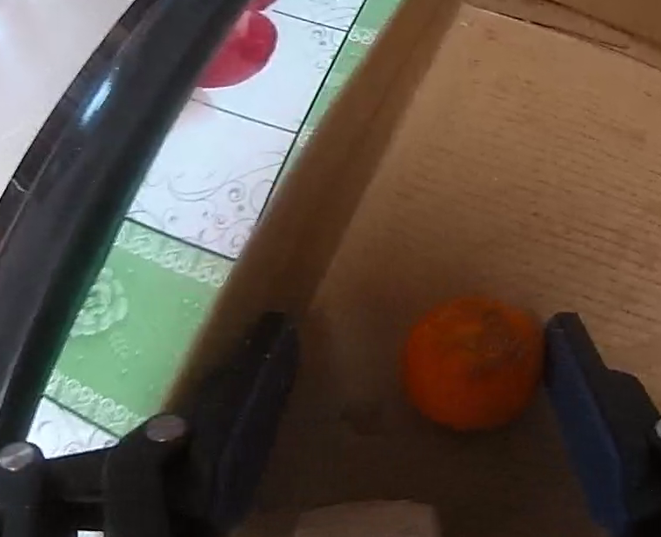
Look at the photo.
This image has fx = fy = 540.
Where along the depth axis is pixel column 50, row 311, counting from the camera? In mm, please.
143 mm
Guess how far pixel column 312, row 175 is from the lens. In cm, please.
13 cm
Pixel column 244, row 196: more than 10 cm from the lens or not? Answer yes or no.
yes
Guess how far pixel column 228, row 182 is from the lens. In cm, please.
16 cm
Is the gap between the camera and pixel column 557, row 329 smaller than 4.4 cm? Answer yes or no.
no
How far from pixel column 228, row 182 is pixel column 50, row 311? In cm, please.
7 cm
